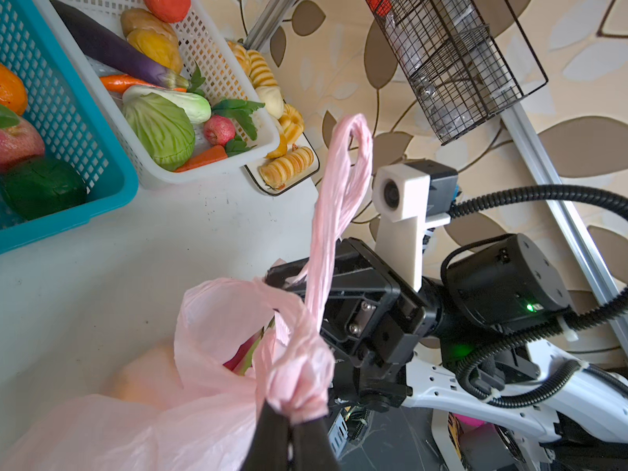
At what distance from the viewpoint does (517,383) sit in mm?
253

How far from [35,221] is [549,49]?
728mm

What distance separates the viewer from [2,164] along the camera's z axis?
238 millimetres

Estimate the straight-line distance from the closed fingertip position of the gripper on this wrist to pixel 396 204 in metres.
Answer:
0.130

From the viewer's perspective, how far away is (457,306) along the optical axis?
219 mm

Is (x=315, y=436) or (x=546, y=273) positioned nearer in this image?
(x=315, y=436)

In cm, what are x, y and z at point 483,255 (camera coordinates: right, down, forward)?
(12.5, 1.4, 20.9)

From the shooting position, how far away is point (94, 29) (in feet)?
1.128

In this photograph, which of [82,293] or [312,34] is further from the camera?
[312,34]

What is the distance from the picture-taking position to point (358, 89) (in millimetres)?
648

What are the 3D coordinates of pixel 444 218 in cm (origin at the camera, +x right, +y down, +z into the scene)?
(8.9, -1.1, 18.9)

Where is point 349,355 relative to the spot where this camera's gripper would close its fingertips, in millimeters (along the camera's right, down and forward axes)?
(35, 31, 102)

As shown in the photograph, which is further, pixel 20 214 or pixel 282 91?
pixel 282 91

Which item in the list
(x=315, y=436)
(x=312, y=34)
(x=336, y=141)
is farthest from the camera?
(x=312, y=34)

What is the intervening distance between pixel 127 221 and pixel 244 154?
190mm

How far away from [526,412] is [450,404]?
0.266 feet

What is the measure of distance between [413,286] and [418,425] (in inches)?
25.04

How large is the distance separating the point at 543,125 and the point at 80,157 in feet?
2.343

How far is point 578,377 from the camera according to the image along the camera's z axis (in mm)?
269

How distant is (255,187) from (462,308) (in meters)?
0.428

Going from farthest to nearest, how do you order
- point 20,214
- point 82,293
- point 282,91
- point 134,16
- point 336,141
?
point 282,91 > point 134,16 > point 82,293 > point 20,214 > point 336,141

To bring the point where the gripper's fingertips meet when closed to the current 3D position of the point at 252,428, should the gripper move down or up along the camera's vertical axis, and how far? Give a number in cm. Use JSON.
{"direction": "down", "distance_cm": 9.1}

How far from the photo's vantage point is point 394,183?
0.588 ft

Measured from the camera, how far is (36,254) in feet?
0.864

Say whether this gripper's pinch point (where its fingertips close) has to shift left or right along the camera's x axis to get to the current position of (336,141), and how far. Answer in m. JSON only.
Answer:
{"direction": "right", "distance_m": 0.019}

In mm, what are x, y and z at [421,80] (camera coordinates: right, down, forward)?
(172, -234, 441)

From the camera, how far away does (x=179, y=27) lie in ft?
1.530
